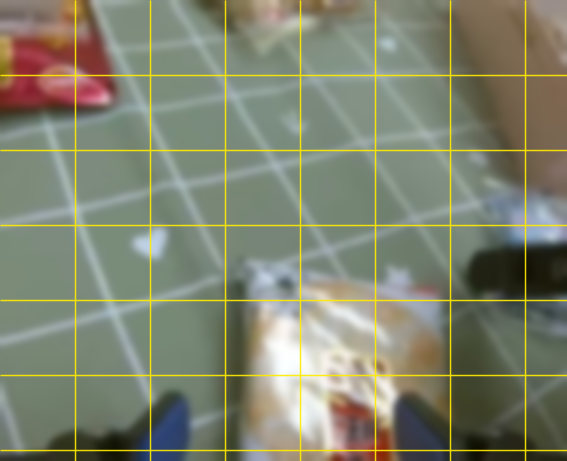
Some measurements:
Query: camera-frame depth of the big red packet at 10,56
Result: 245 mm
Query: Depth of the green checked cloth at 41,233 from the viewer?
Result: 215 mm
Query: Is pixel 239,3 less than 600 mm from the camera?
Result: yes
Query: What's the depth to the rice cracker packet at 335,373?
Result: 192 mm
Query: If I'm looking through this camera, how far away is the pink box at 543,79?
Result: 306 mm
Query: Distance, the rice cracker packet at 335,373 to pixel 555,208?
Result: 184 mm
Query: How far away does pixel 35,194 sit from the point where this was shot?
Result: 225 mm
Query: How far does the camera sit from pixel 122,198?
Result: 236 mm
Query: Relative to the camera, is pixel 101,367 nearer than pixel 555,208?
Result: yes
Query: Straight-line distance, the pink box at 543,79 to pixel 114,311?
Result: 264 mm
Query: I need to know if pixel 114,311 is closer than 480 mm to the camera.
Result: yes
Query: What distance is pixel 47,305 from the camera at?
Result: 198 mm
